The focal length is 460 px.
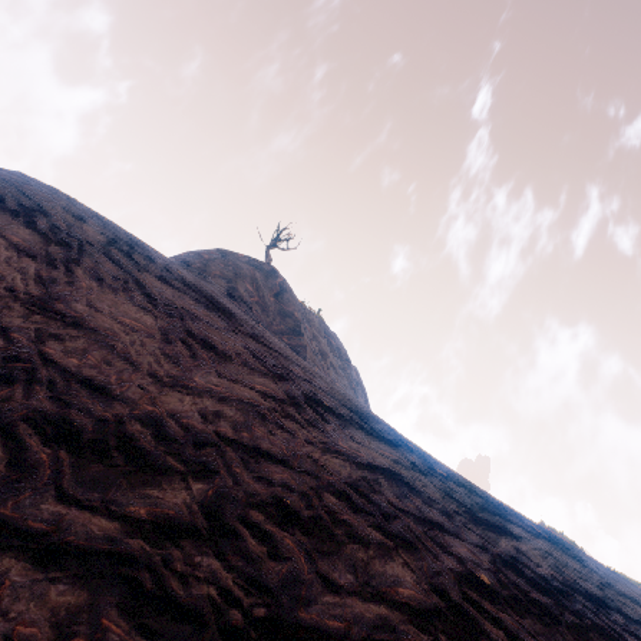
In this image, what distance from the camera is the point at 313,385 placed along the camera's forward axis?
37.3 feet

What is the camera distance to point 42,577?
3.74 meters

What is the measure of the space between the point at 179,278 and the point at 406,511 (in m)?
9.89

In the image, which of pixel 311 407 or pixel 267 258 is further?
pixel 267 258

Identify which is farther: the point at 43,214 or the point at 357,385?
the point at 357,385

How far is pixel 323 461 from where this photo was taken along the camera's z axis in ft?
25.3

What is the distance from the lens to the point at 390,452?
9.58 m

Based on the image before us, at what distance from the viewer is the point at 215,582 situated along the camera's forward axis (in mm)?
4402

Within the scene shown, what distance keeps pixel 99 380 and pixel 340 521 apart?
14.2 feet

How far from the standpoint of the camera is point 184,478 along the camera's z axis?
19.3ft

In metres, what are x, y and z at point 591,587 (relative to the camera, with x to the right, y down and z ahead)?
(4.72, 4.66, 7.54)

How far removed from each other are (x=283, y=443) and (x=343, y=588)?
3.03m

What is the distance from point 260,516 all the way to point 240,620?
1633mm

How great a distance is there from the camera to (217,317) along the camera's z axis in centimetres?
1251

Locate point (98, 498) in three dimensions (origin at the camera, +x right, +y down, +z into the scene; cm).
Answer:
(-246, 199, 500)

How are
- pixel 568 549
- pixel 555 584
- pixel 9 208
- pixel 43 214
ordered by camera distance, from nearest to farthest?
pixel 555 584 → pixel 568 549 → pixel 9 208 → pixel 43 214

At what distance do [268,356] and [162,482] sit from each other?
612 centimetres

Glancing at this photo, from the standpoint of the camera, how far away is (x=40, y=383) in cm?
659

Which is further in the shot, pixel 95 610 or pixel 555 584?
pixel 555 584

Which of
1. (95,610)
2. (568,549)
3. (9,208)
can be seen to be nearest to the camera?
(95,610)

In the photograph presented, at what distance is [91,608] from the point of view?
3624 millimetres

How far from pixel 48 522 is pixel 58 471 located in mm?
888

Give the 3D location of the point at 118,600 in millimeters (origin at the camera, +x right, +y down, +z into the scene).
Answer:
(-1744, 2427, 3816)
